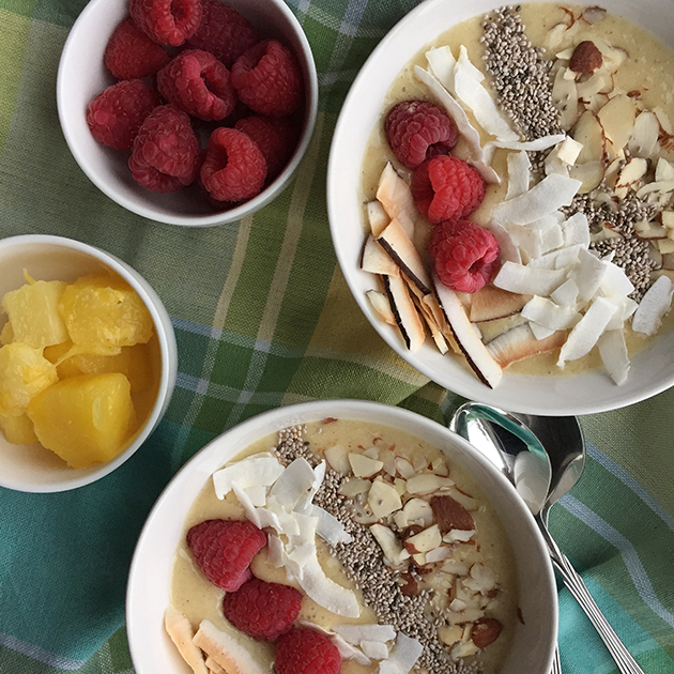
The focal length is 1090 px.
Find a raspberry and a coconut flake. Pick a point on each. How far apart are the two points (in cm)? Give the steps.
Raspberry: pixel (165, 151), depth: about 30.5 cm
Coconut flake: pixel (538, 200), depth: about 30.2 cm
Difference across the image: about 10.4 cm
Depth difference = 30.5 - 30.2 = 0.3 cm
Straight-line distance = sqrt(difference across the image^2 + depth difference^2) = sqrt(10.4^2 + 0.3^2) = 10.4 cm
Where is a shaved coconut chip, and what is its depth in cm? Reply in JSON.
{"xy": [459, 124], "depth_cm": 30.8}
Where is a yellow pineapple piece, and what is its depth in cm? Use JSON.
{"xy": [85, 417], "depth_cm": 31.4}
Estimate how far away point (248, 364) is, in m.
0.352
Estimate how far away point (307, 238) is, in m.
0.345
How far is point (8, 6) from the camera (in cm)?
33.3
